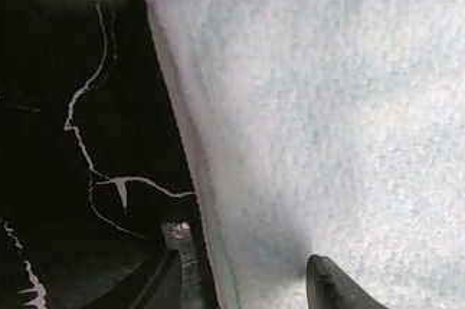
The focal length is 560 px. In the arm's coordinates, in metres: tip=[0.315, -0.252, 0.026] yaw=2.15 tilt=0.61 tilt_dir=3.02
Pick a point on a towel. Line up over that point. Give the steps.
Towel: pixel (447, 107)
Spot straight below the gripper: (242, 271)
Gap right in the picture ≈ 0.060 m
Gap up in the picture ≈ 0.040 m
Picture right, in the arm's axes = (cos(yaw), sin(yaw)) = (cos(2.15), sin(2.15)) = (-0.547, 0.837)
Picture up, in the arm's axes = (-sin(yaw), cos(yaw)) = (-0.837, -0.547)
Move = gap right × picture right + gap up × picture up = 0.060 × (-0.547, 0.837) + 0.040 × (-0.837, -0.547) = (-0.066, 0.028) m
Goal = tip + move = (0.315, -0.252) + (-0.066, 0.028) = (0.249, -0.224) m
Length of the move = √((-0.066)² + 0.028²) = 0.072 m
Lined up before moving (within 0.02 m)? 0.072 ≥ 0.02, so no
